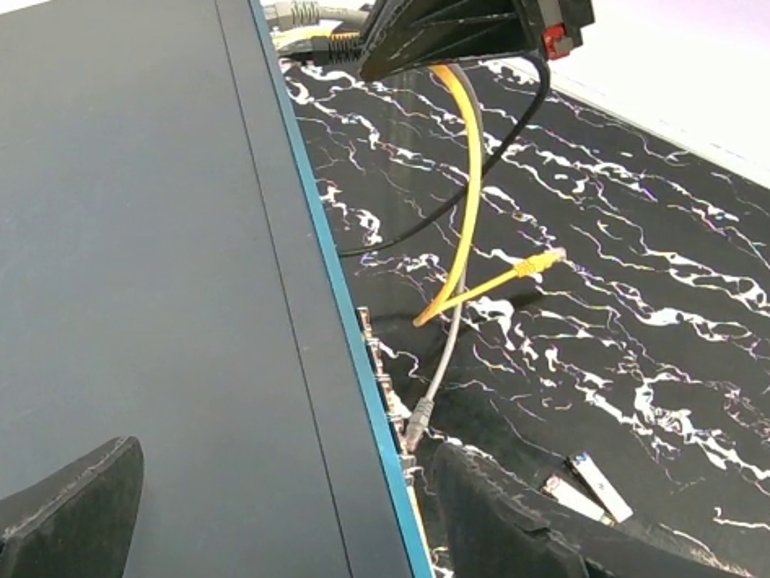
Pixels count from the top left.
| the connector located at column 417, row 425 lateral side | right |
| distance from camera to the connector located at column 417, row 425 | 521 mm |
